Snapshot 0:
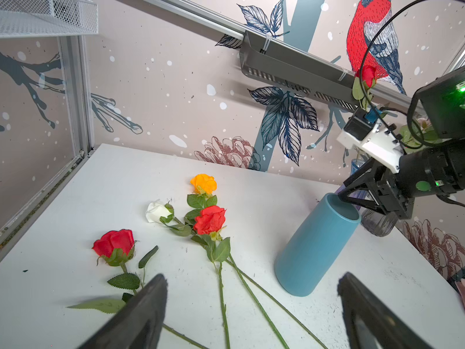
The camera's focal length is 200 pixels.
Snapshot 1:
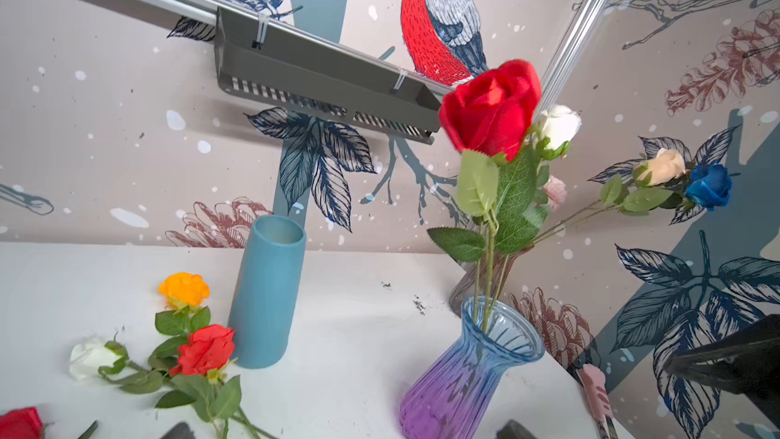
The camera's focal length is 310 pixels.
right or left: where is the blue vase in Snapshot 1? left
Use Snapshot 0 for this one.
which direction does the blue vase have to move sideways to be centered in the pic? left
